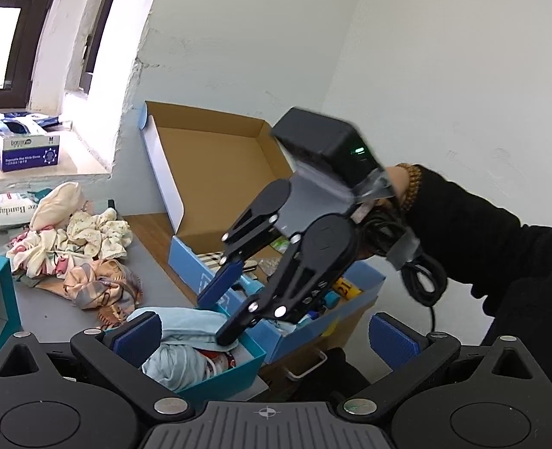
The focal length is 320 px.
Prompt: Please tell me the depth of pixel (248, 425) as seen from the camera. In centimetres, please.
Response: 5 cm.

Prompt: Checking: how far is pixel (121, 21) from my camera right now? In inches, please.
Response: 22 in.

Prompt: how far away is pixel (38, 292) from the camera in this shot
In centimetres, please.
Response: 30 cm.

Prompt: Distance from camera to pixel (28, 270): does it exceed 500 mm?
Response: No.

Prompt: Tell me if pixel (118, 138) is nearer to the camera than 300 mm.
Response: No.

